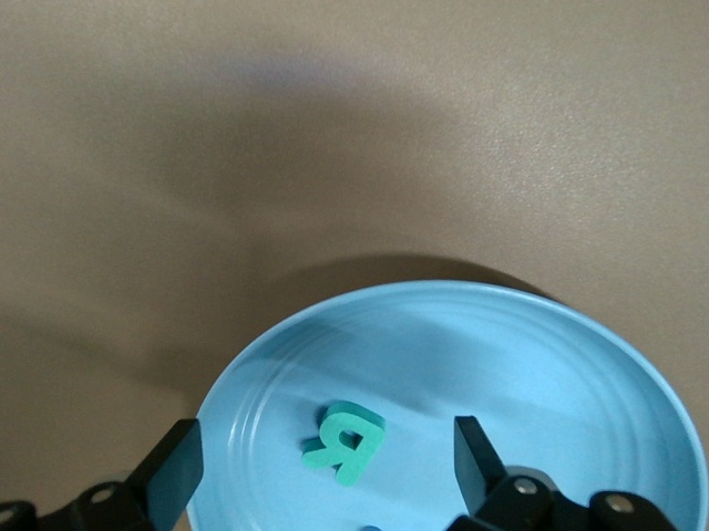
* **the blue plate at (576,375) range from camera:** 16.3 centimetres.
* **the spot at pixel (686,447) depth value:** 14.8 centimetres.
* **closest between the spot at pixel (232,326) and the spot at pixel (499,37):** The spot at pixel (499,37).
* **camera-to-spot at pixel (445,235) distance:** 15.6 centimetres.
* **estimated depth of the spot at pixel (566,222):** 15.1 centimetres.
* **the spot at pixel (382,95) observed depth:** 14.5 centimetres.
